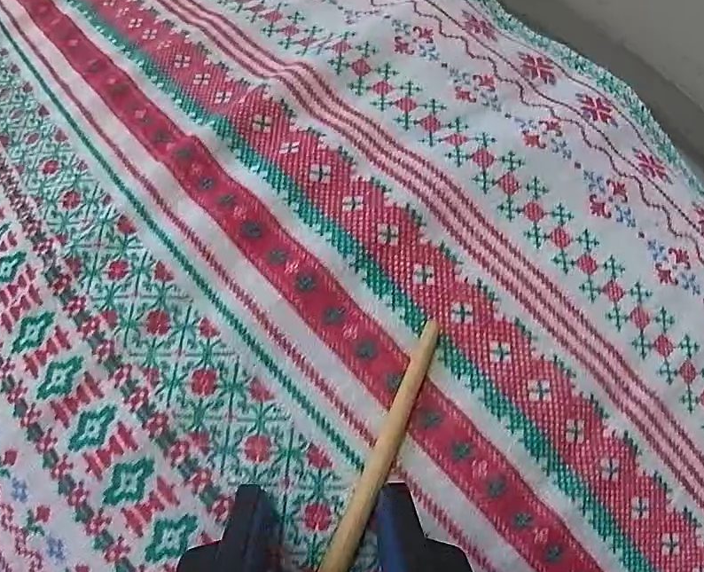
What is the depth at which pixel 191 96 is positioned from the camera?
7.32 inches

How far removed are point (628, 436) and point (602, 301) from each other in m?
0.040

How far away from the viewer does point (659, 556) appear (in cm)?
11.8

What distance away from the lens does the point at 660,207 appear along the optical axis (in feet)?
0.540

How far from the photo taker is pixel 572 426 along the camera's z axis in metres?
0.133

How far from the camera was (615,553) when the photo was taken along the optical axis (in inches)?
4.68

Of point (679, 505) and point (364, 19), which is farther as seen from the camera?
point (364, 19)

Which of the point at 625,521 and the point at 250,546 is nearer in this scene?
the point at 250,546

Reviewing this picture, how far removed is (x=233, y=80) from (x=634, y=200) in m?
0.147

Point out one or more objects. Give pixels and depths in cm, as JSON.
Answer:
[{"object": "woven tablecloth", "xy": [165, 191], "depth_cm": 16.1}, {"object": "wooden chopstick", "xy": [342, 545], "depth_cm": 11.7}]

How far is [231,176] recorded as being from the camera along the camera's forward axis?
164 millimetres

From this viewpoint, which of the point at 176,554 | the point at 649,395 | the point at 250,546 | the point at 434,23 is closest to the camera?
the point at 250,546

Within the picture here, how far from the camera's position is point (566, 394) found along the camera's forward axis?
13.6 centimetres

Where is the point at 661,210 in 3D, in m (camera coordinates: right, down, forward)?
(0.106, -0.029, 0.164)

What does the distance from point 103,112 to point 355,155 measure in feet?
0.323

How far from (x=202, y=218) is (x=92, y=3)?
15.9 centimetres

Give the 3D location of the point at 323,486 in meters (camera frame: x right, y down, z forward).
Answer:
(-0.007, 0.048, 0.125)

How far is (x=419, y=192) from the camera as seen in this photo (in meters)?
0.159
